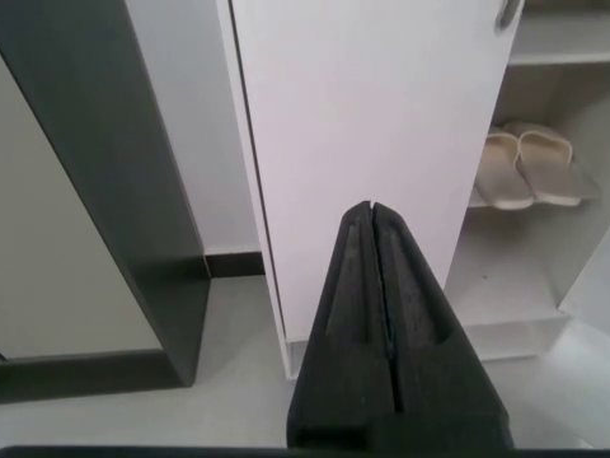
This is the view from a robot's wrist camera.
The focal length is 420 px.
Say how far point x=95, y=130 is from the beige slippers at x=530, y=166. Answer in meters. 0.534 meters
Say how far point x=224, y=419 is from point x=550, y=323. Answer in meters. 0.558 meters
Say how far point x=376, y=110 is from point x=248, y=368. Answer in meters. 0.521 meters
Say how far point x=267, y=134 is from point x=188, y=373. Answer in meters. 0.463 meters
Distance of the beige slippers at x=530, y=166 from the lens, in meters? 0.545 meters, roughly.
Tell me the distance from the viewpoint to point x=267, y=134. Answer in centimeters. Depth: 37.8 centimeters.
